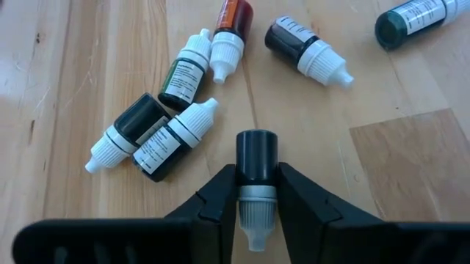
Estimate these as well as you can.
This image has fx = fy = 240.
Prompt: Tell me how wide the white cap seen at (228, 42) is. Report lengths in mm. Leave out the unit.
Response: 15

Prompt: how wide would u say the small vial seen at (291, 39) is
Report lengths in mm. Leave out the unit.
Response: 17

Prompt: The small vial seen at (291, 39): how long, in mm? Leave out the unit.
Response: 49

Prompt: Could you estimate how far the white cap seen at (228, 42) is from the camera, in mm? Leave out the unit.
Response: 124

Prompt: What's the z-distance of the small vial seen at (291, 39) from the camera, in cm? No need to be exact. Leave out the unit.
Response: 12

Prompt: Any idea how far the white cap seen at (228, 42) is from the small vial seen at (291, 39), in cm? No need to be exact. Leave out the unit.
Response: 3

